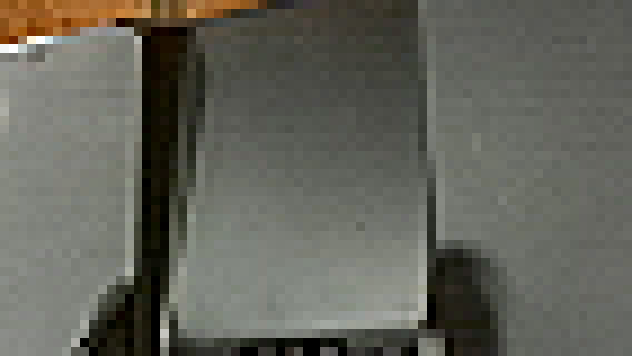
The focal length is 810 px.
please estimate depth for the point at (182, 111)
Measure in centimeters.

52.5 centimeters.

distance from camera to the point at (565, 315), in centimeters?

38.7 centimeters.

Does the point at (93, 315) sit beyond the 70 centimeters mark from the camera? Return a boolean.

False

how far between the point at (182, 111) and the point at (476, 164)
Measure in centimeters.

20.3 centimeters.

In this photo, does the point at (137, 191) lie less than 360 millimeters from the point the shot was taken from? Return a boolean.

False

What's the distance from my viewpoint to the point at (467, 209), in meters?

0.415 meters.

